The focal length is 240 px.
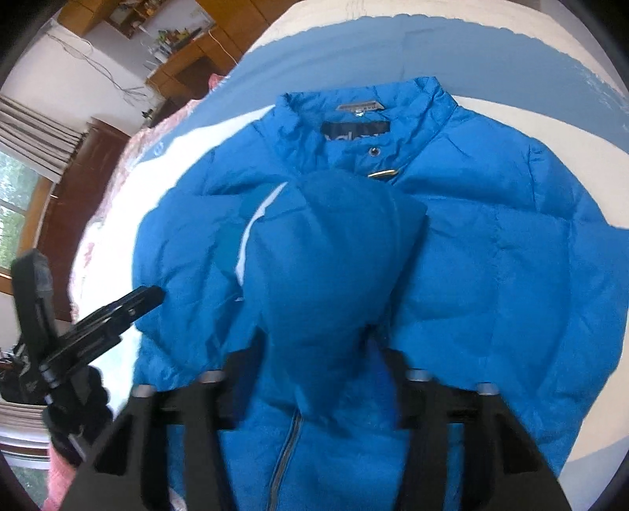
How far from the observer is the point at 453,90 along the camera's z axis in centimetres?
17.6

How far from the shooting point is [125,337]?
29.1 centimetres

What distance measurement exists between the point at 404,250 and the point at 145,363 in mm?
280

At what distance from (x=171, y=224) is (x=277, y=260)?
0.182 meters

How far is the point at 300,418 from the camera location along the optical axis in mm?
148

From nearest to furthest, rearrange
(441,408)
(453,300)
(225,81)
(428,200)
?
(441,408)
(453,300)
(428,200)
(225,81)

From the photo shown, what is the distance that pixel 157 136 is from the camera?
1.202 meters

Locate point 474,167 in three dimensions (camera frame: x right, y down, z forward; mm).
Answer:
(121, -75, 142)

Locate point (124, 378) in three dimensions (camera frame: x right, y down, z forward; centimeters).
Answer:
(-32.2, 18.8, 28.1)

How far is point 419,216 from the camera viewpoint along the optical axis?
13.8cm

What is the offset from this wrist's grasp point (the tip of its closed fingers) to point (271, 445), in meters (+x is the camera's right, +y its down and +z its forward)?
(-0.033, 0.095, 0.012)

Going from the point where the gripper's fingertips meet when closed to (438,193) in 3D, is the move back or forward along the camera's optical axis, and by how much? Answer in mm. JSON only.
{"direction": "forward", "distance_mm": 26}

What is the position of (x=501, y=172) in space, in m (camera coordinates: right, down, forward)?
(0.143, -0.072, 0.133)

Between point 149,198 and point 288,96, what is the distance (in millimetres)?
303

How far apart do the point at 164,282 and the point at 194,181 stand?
126 millimetres

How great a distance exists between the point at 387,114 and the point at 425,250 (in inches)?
5.45

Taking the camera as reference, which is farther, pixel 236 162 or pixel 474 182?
pixel 236 162

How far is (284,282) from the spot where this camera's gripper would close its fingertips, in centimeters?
4.2

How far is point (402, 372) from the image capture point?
7.9cm

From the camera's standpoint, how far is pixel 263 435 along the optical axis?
0.146 metres

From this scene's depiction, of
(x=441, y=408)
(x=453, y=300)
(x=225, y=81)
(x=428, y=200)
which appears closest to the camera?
(x=441, y=408)

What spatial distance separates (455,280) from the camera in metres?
0.137

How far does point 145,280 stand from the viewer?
21.1 centimetres

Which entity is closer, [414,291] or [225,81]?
[414,291]

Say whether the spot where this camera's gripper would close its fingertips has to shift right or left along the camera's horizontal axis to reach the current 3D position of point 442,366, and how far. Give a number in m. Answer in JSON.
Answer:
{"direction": "right", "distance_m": 0.077}

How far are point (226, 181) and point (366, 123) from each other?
0.150m
